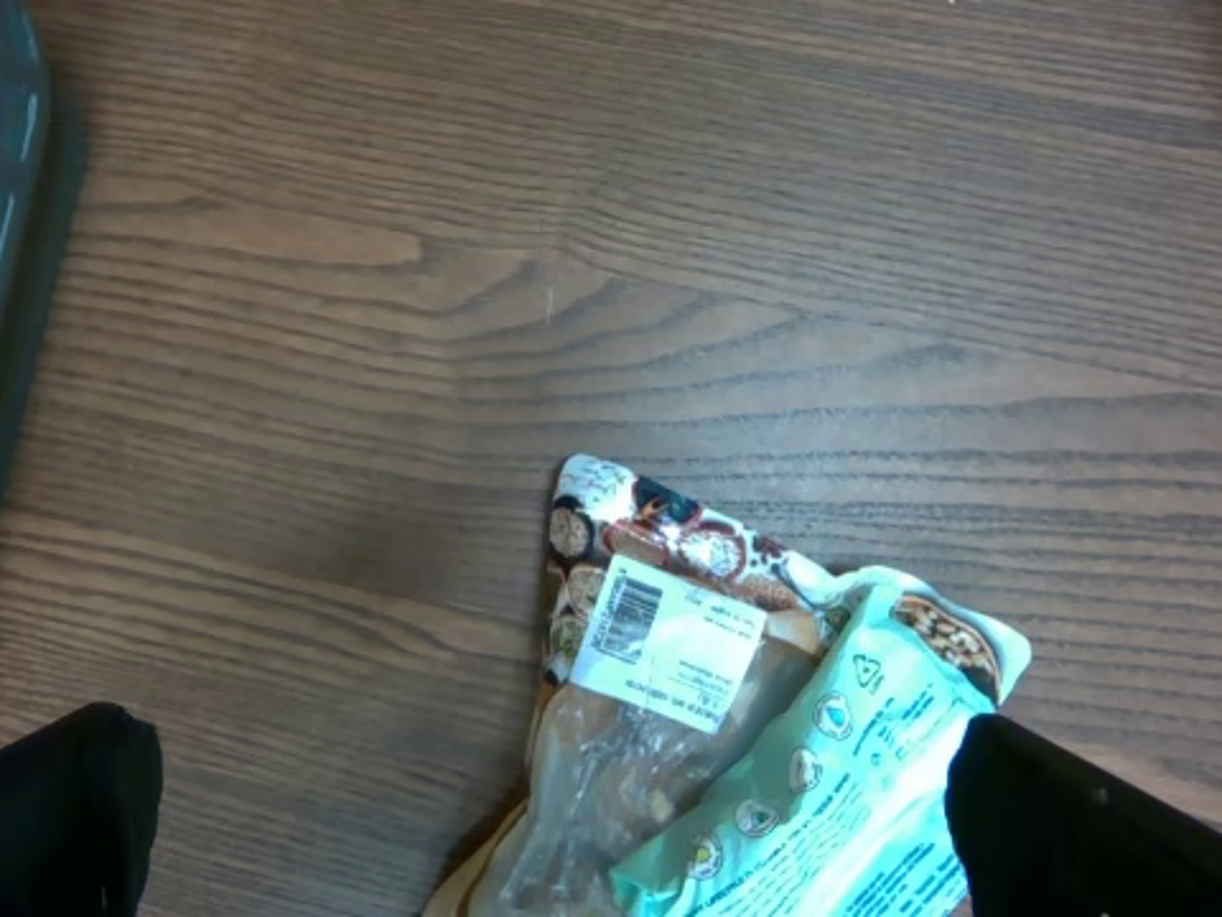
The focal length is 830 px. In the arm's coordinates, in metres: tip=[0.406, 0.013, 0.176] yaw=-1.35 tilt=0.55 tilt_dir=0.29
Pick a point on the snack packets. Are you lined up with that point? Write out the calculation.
Snack packets: at (747, 714)
Spot straight below the gripper: (560, 623)
Offset right in the image ≈ 0.055 m
Offset up in the image ≈ -0.026 m
Image right, in the arm's axes = (cos(yaw), sin(yaw)) = (cos(-1.35), sin(-1.35)) = (0.219, -0.976)
Image up, in the arm's axes = (-sin(yaw), cos(yaw)) = (0.976, 0.219)
Move = offset right × image right + offset up × image up = 0.055 × (0.219, -0.976) + (-0.026) × (0.976, 0.219) = (-0.013, -0.059) m
Target = tip + move = (0.406, 0.013) + (-0.013, -0.059) = (0.393, -0.046) m
Distance to move = √((-0.013)² + (-0.059)²) = 0.060 m
Lined up (within 0.02 m)? 0.060 ≥ 0.02, so no
